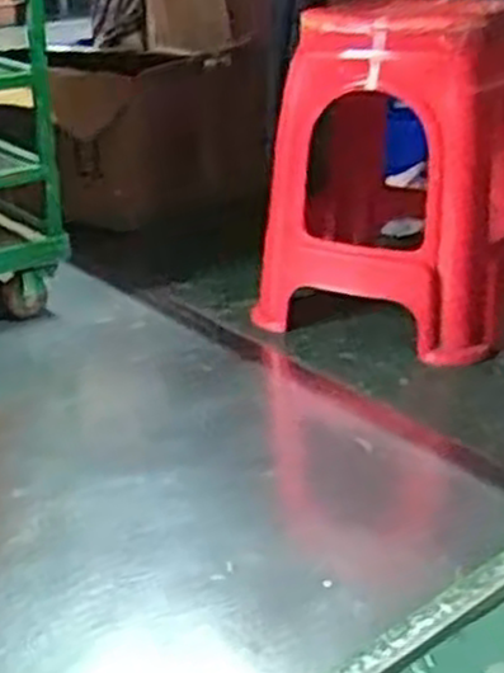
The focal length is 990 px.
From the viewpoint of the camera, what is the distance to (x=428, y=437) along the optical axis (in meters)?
1.358

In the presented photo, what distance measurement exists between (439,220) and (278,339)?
1.083 feet

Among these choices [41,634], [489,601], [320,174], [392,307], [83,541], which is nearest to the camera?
[489,601]

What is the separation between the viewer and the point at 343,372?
1.505m

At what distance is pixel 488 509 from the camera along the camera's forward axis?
48.32 inches

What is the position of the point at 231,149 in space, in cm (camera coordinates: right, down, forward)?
(-4.3, -38.2, 203.5)

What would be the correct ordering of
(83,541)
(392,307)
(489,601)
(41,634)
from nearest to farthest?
1. (489,601)
2. (41,634)
3. (83,541)
4. (392,307)

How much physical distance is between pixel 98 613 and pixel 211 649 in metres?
0.120

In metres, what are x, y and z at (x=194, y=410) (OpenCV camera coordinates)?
(-0.083, 0.107, 1.427)

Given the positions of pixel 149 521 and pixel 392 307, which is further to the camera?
pixel 392 307

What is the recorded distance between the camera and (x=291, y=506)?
159.1cm

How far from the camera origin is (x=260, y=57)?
2070 millimetres

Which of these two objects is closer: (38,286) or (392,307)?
(392,307)

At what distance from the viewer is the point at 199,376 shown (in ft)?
4.870

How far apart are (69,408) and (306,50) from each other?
650mm

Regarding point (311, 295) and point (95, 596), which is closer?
point (95, 596)

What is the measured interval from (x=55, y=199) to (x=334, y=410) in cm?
58.7

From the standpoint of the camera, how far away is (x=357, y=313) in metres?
1.525

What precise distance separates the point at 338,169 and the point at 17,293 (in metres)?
0.650

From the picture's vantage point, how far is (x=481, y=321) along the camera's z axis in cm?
148.7

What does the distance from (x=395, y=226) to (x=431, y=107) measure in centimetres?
66.7

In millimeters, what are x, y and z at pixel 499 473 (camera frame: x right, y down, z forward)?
(304, 169, 1252)

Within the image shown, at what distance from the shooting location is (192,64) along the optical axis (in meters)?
2.158
